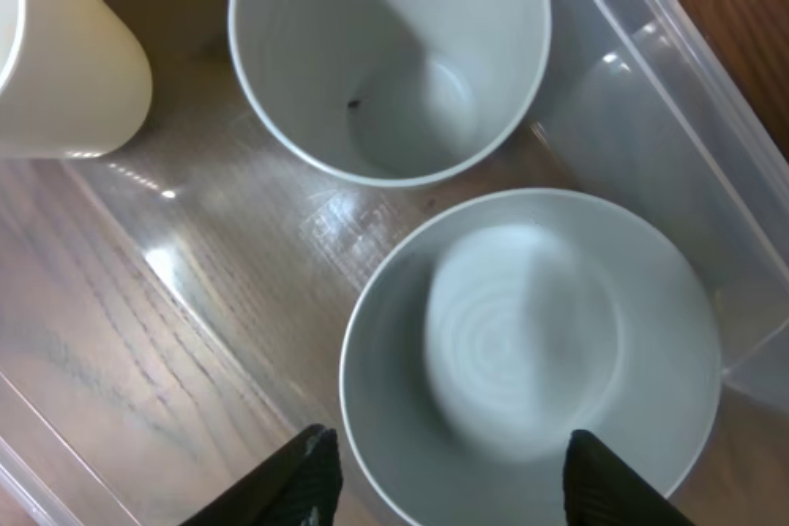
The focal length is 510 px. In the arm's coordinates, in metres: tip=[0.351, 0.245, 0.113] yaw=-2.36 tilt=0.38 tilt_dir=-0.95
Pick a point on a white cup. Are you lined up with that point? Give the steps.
White cup: at (48, 73)
Going straight down, the gripper lands at: (428, 350)
Gap right in the image: about -0.101 m
Gap up in the image: about 0.087 m
Image right, in the arm's axes = (cos(yaw), sin(yaw)) = (cos(-2.36), sin(-2.36)) = (-0.710, -0.704)
Image up, in the arm's axes = (-sin(yaw), cos(yaw)) = (0.704, -0.710)
Move = gap right * image right + gap up * image up = -0.101 * (-0.710, -0.704) + 0.087 * (0.704, -0.710) = (0.133, 0.009) m
New position = tip + move = (0.351, 0.245) + (0.133, 0.009) = (0.484, 0.254) m
Distance to move = sqrt(0.133^2 + 0.009^2) = 0.133 m
Lined up (within 0.02 m)? 0.133 >= 0.02, so no
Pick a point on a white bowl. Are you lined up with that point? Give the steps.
White bowl: at (532, 334)
Going straight down, the gripper lands at: (428, 350)
Gap right in the image: about 0.043 m
Gap up in the image: about 0.007 m
Image right, in the arm's axes = (cos(yaw), sin(yaw)) = (cos(-2.36), sin(-2.36)) = (-0.710, -0.704)
Image up, in the arm's axes = (-sin(yaw), cos(yaw)) = (0.704, -0.710)
Move = gap right * image right + gap up * image up = 0.043 * (-0.710, -0.704) + 0.007 * (0.704, -0.710) = (-0.026, -0.035) m
New position = tip + move = (0.351, 0.245) + (-0.026, -0.035) = (0.325, 0.210) m
Distance to move = sqrt((-0.026)^2 + (-0.035)^2) = 0.044 m
Lined up (within 0.02 m)? 0.044 >= 0.02, so no
